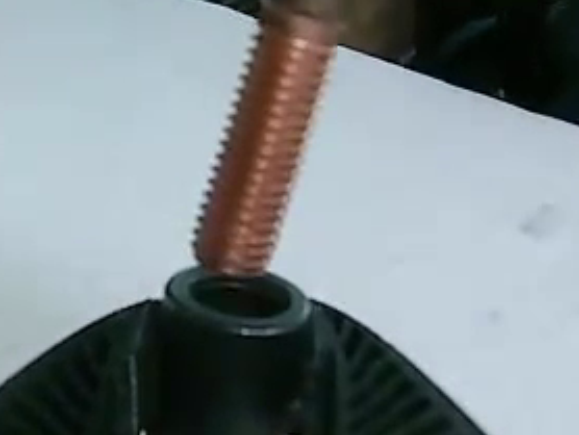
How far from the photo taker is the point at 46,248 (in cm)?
36.7

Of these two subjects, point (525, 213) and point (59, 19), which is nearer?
point (525, 213)

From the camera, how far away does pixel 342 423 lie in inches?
4.02

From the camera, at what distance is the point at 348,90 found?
51.5cm

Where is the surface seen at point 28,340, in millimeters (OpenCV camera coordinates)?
(-89, 42, 320)

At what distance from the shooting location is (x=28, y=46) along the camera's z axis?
0.518 metres

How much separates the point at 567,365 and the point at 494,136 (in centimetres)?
17.3

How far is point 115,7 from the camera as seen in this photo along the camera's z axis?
57.8cm

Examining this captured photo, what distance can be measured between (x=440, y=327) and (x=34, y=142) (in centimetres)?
20.7

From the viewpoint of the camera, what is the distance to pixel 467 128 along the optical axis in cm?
49.5

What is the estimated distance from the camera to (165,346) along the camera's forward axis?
0.115 metres

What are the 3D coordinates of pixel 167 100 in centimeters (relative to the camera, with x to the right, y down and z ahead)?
(-6.3, -6.1, 48.4)

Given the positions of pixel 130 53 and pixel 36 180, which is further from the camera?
pixel 130 53

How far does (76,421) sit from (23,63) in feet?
1.415

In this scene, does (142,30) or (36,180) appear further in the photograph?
(142,30)

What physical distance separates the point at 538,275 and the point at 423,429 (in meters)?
0.303

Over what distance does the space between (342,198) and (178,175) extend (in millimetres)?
75

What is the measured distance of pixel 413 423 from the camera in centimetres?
10.3

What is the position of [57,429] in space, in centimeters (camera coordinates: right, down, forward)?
(-2.4, 2.2, 9.8)

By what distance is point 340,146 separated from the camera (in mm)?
462

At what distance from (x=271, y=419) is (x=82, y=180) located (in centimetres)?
30.9
